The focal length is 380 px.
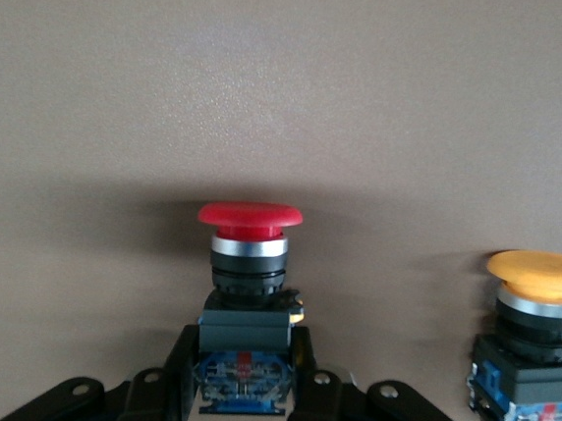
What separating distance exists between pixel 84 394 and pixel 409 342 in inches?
5.27

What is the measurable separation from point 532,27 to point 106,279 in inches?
8.21

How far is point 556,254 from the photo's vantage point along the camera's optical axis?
0.168 m

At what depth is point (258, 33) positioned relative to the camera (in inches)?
5.98

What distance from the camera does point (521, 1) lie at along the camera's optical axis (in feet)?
0.519

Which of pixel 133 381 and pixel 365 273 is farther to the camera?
pixel 365 273

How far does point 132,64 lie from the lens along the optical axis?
0.150 meters

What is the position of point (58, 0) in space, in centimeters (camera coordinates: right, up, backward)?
(-8.6, 8.1, -14.4)

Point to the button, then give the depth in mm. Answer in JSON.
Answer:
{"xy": [249, 215], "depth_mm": 137}

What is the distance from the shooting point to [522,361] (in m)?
0.158

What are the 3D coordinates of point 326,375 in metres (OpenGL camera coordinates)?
(0.014, -0.051, -0.117)

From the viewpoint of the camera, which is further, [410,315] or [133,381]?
[410,315]

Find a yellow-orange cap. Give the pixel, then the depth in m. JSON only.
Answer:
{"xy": [536, 275], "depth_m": 0.153}

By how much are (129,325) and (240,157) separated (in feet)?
0.287

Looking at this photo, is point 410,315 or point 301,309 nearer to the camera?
point 301,309

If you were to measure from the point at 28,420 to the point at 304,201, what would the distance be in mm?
116

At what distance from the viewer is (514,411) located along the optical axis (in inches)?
6.13

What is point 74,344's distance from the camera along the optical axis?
0.163m

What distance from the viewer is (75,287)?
0.523ft
